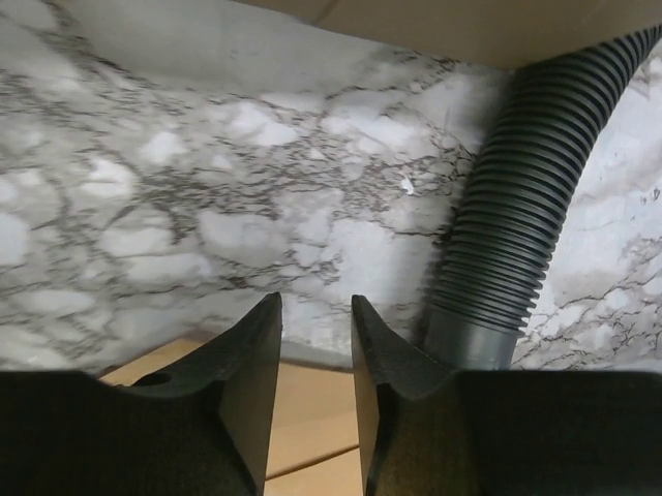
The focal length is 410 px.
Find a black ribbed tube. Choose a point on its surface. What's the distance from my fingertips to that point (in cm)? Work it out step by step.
Where the fingertips would meet: pixel (316, 304), depth ≈ 14.9 cm
Black ribbed tube: pixel (562, 102), depth ≈ 17.9 cm
Ahead = object depth − fingertip depth = 17.9 − 14.9 = 3.0 cm
Right of the fingertips ≈ 10.8 cm
Down from the fingertips ≈ -8.6 cm
Total distance = √(ahead² + right² + down²) = √(3.0² + 10.8² + (-8.6)²) = 14.1 cm
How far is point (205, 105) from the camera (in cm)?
16.6
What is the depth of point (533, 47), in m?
0.17
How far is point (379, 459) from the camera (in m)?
0.07
